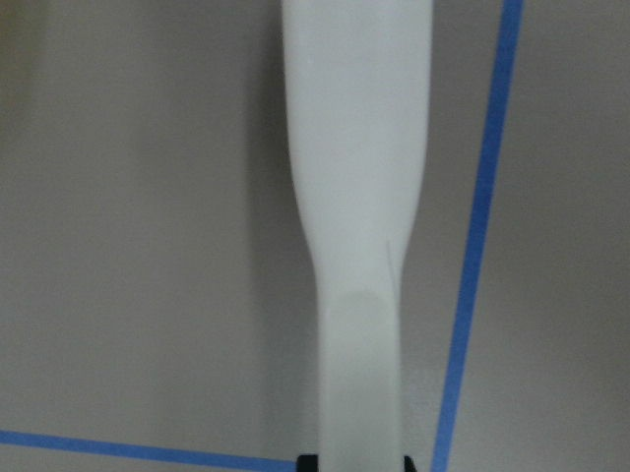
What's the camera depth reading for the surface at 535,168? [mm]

Maybe 244 millimetres.

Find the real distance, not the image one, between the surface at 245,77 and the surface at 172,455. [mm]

About 242 millimetres, straight-line.

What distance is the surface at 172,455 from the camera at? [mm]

297 millimetres.

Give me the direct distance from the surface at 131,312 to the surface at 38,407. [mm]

Looks like 97 millimetres.

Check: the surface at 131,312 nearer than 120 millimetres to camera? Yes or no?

no

